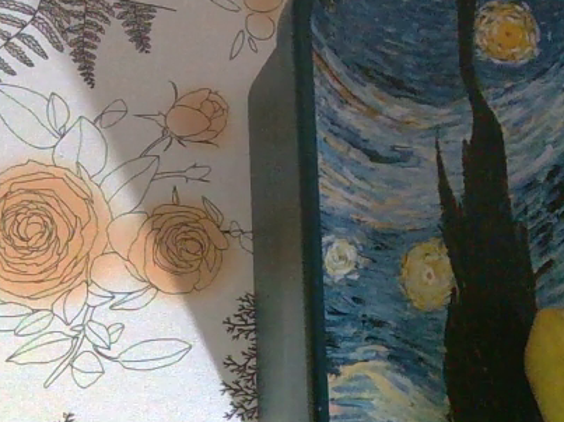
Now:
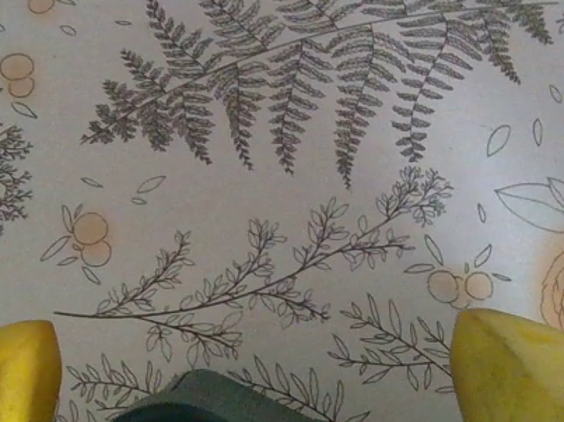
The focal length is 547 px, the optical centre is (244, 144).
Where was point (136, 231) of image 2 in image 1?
out of view
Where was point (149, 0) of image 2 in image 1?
out of view
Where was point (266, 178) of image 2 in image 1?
out of view
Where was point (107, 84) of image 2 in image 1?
out of view
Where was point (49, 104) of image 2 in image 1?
out of view
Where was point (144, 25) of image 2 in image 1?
out of view
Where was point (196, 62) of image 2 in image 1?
out of view
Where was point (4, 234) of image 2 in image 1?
out of view
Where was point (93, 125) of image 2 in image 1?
out of view
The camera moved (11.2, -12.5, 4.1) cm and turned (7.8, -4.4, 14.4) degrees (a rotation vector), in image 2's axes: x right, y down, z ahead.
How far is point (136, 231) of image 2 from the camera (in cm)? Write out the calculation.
In image 1: out of view, so can't triangulate
Depth by eye ≈ 16.3 cm
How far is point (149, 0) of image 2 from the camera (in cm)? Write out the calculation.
In image 1: out of view, so can't triangulate
Depth by eye ≈ 18.5 cm
